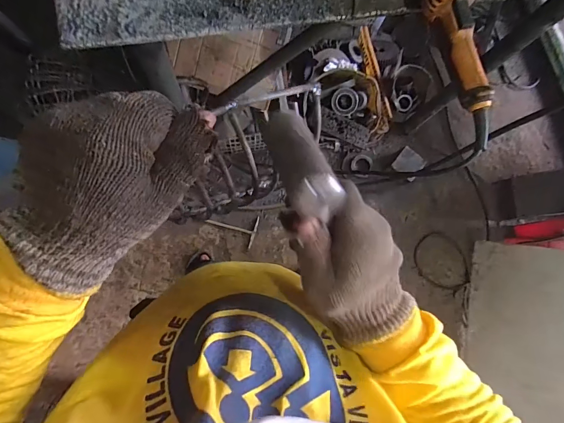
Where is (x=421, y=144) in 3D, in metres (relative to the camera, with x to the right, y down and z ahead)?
(0.559, -0.268, 1.406)

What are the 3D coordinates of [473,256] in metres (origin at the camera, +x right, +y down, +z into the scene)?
(0.698, 0.166, 1.278)

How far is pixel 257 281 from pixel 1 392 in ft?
0.650

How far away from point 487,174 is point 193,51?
3.877 feet

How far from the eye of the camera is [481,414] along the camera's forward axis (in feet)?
0.904

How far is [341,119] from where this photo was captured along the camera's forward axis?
1151mm

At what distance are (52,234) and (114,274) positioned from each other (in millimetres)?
1134

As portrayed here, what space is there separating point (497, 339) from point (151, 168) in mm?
1317

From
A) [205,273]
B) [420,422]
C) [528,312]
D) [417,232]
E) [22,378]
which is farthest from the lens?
[417,232]

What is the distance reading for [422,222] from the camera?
128.5 centimetres

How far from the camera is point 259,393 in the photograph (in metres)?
0.237

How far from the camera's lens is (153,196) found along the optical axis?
0.213 meters

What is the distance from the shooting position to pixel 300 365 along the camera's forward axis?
0.857 feet

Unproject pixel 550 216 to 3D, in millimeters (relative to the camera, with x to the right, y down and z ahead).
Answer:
(927, 16, 1208)

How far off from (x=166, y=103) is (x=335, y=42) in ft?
3.800

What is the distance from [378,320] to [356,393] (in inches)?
2.25

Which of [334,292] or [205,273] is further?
[205,273]

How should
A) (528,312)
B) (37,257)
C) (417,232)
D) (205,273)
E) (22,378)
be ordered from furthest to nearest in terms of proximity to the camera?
(417,232)
(528,312)
(205,273)
(22,378)
(37,257)

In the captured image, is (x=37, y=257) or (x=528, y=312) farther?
(x=528, y=312)

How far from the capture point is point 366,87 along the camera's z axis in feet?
3.813

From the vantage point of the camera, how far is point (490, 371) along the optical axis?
117.1 centimetres

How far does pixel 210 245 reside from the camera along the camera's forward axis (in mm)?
1250
